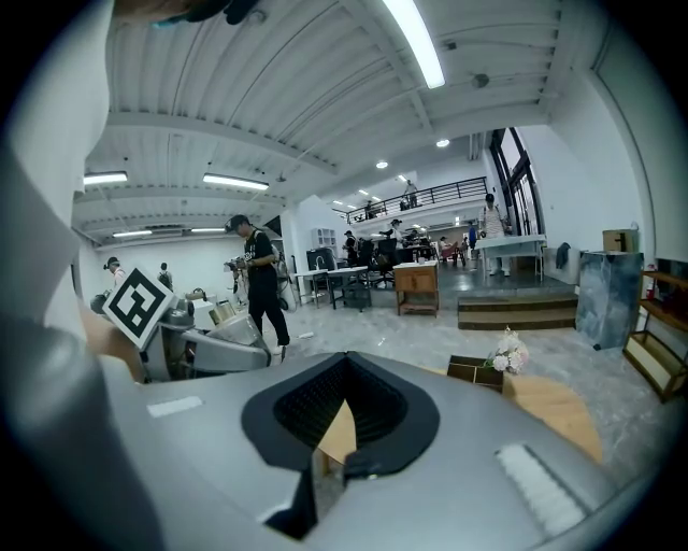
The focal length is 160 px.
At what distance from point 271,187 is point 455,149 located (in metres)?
6.25

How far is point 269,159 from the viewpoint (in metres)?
2.21

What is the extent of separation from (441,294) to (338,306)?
1.92 m

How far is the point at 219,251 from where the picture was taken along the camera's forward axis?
4.51 meters

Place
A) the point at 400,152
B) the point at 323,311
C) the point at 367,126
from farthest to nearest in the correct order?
the point at 323,311
the point at 400,152
the point at 367,126

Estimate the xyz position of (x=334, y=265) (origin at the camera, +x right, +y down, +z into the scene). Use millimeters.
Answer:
(-259, -204, 3989)

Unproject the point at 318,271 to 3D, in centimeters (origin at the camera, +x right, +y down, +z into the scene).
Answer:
(-55.7, -3.8, 336.7)

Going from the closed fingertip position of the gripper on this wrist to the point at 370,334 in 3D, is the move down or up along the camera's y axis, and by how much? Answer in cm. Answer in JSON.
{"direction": "down", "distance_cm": 67.5}

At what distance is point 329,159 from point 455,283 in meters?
3.04

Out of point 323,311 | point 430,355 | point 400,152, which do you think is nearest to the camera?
point 430,355

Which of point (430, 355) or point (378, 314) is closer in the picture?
point (430, 355)

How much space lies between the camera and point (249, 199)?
3.23 m

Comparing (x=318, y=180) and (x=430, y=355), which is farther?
(x=318, y=180)

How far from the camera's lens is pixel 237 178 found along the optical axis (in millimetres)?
2135

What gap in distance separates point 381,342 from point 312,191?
3242 mm

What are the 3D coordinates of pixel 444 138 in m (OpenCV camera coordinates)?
(1.412, -1.927, 1.699)

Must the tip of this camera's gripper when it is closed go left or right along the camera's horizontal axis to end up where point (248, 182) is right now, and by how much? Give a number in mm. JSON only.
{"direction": "left", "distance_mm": 1610}

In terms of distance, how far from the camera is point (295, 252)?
153.20 inches

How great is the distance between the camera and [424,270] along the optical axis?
1.95 m

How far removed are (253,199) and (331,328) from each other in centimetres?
324.4

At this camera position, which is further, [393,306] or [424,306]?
[393,306]

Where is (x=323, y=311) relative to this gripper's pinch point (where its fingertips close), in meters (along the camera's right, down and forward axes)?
(-0.412, 0.661, 2.882)

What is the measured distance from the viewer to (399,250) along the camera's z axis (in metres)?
3.33

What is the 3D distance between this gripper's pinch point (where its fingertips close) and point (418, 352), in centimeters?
156.3

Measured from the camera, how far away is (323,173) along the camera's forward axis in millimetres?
2881

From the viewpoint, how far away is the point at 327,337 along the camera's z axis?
1935 mm

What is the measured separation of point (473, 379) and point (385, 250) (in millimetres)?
3048
